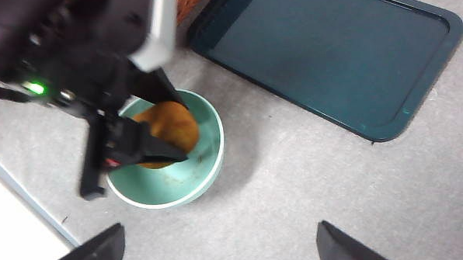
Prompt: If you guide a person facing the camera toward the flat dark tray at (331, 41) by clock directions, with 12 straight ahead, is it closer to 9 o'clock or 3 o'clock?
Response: 9 o'clock

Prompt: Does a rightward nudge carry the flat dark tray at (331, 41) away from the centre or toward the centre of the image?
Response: Away from the centre

